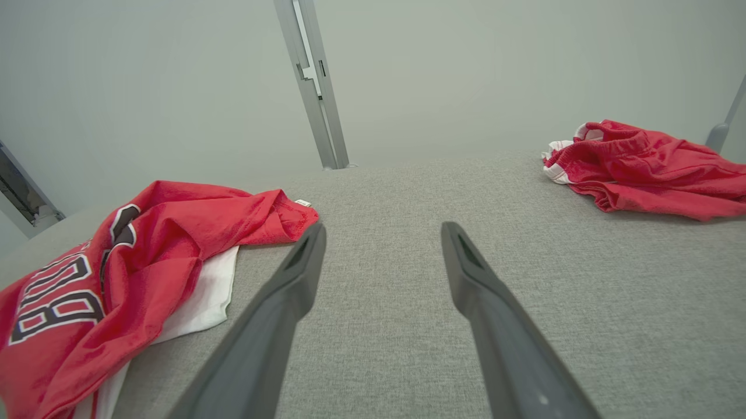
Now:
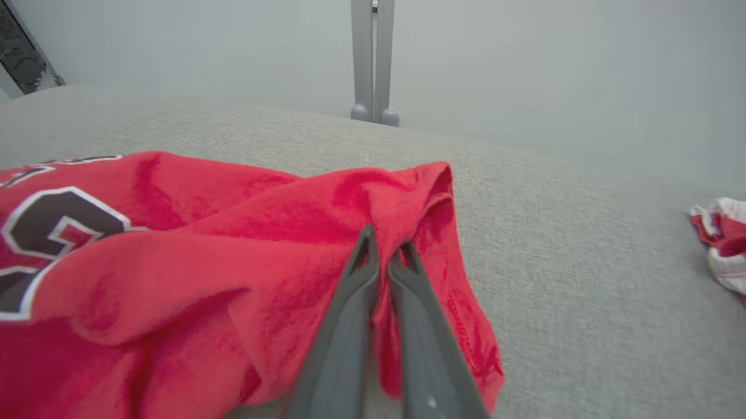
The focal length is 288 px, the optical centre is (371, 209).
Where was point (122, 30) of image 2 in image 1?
[120, 158]
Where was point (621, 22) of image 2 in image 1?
[485, 64]
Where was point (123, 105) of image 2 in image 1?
hidden
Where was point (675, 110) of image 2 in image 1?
[547, 107]
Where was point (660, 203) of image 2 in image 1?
[523, 158]
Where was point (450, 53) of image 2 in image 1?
[382, 113]
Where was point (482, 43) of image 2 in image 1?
[401, 101]
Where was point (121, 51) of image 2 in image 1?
[120, 175]
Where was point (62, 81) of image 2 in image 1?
[62, 215]
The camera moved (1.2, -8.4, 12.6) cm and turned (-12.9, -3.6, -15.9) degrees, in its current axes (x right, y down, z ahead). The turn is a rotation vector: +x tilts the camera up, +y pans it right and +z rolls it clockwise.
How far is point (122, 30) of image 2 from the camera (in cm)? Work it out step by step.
In image 1: (120, 158)
Lens distortion: too large to triangulate
Depth by eye ≈ 66.3 cm
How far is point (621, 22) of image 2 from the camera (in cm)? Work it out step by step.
In image 1: (485, 64)
Lens distortion: too large to triangulate
Depth by eye ≈ 40.5 cm
